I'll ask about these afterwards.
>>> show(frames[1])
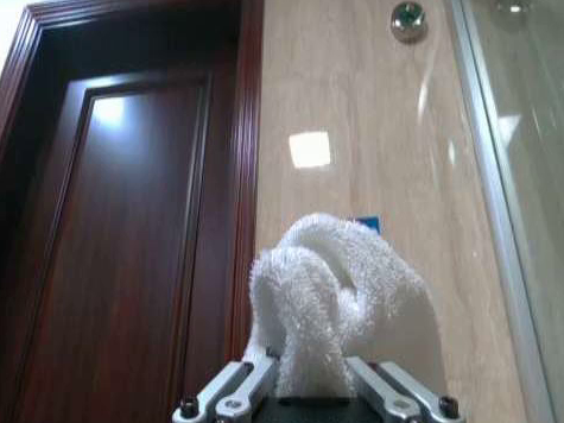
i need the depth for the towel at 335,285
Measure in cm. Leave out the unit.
19.0
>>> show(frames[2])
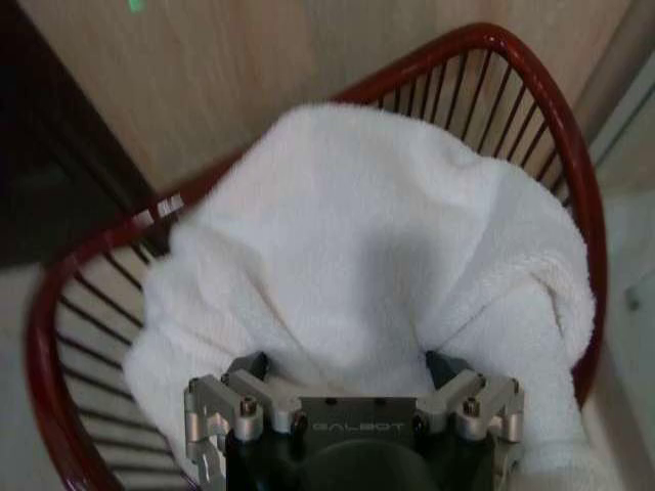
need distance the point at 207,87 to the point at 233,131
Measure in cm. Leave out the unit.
4.3
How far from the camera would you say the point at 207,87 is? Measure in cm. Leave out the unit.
30.8
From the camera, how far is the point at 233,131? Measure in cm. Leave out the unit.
34.3
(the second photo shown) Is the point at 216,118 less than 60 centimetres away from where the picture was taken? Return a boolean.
True
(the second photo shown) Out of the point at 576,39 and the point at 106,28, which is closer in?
point at 106,28
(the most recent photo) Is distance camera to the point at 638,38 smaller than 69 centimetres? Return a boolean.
True
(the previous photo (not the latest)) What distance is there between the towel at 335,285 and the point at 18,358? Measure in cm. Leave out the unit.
108.8
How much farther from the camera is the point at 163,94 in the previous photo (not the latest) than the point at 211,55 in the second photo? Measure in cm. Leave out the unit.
96.1
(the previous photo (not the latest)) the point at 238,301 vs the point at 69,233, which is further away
point at 69,233
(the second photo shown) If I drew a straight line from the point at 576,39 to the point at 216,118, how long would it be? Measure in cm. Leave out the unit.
36.6
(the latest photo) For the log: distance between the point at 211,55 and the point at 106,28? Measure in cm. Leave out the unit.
8.0
